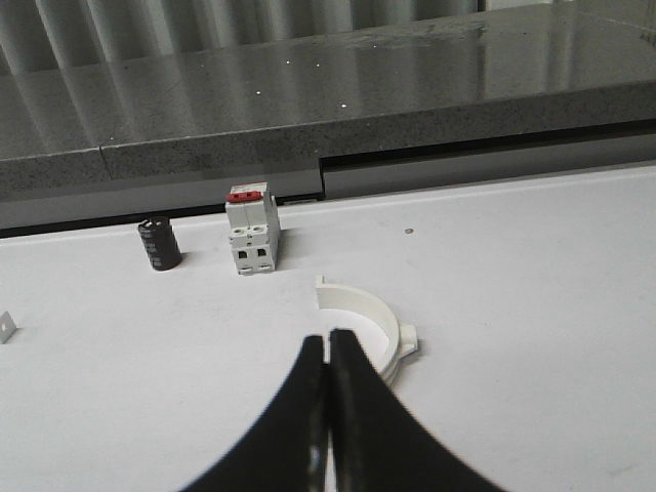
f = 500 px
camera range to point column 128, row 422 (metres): 0.334
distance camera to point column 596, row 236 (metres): 0.452
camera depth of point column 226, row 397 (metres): 0.342
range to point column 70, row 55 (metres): 1.088
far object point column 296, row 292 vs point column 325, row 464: point column 296, row 292
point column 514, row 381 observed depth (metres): 0.322
